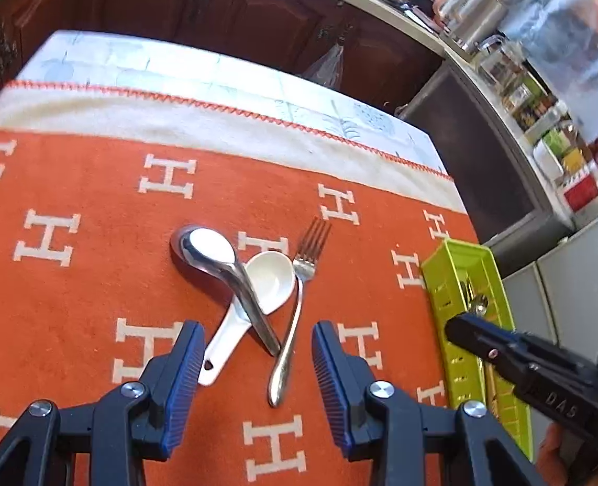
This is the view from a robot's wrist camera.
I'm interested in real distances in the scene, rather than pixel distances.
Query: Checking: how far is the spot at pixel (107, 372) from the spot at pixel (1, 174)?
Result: In the real scene, the spot at pixel (107, 372) and the spot at pixel (1, 174) are separated by 0.185 meters, point to point.
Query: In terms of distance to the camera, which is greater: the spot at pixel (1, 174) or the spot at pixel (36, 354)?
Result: Measured from the camera, the farther of the spot at pixel (1, 174) and the spot at pixel (36, 354) is the spot at pixel (1, 174).
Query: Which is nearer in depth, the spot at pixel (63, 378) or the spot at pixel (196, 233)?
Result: Of the spot at pixel (63, 378) and the spot at pixel (196, 233), the camera is closer to the spot at pixel (63, 378).
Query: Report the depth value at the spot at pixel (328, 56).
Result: The scene depth at the spot at pixel (328, 56) is 0.838 meters.
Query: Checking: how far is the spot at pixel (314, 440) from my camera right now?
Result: The distance from the camera to the spot at pixel (314, 440) is 0.207 meters.
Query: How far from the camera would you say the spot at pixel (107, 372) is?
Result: From the lens, the spot at pixel (107, 372) is about 0.164 meters away.
